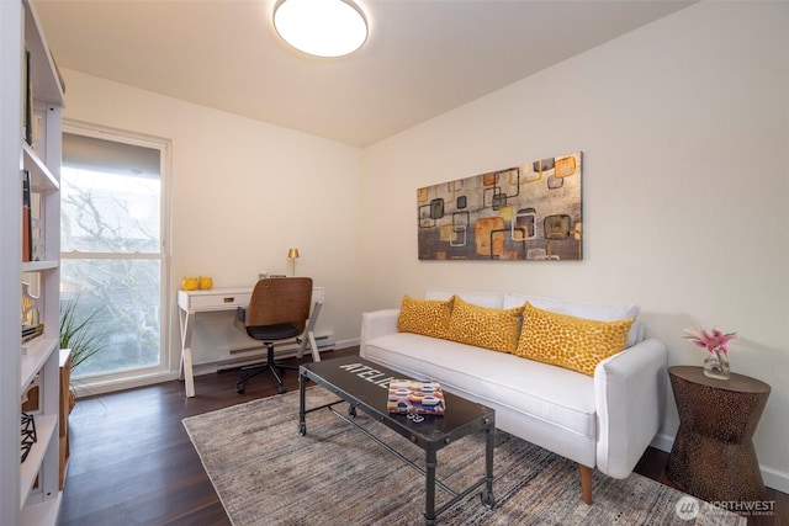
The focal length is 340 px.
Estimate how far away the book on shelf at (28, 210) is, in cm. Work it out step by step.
Edges: (27, 170), (27, 261)
Real size: about 29.3 cm
Size in the image = 261 - 170 = 91 px
Distance = focal length * real size / size in the image = 340 * 29.3 / 91 = 109.5 cm
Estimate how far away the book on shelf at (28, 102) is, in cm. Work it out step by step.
Edges: (29, 50), (28, 145)
Real size: about 29.3 cm
Size in the image = sqrt((29 - 28)^2 + (145 - 50)^2) = 95 px
Distance = focal length * real size / size in the image = 340 * 29.3 / 95 = 104.9 cm
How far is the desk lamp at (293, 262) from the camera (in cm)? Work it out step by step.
Edges: (293, 247), (293, 276)
Real size: about 30.3 cm
Size in the image = 276 - 247 = 29 px
Distance = focal length * real size / size in the image = 340 * 30.3 / 29 = 355.2 cm
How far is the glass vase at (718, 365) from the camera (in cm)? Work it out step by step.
Edges: (719, 351), (719, 379)
Real size: about 13.5 cm
Size in the image = 379 - 351 = 28 px
Distance = focal length * real size / size in the image = 340 * 13.5 / 28 = 163.9 cm
